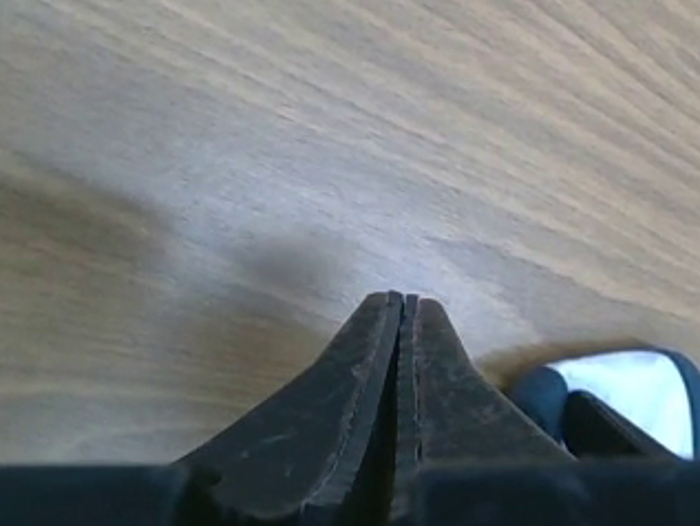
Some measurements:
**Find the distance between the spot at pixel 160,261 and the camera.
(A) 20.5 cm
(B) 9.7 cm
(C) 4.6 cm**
A

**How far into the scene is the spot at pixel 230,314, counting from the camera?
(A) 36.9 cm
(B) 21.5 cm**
B

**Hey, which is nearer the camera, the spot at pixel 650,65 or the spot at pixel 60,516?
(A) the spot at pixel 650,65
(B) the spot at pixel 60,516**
B

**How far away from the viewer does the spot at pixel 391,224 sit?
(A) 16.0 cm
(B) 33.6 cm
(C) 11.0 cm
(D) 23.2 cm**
D

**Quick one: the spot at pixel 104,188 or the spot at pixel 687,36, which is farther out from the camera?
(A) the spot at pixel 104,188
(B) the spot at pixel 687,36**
B

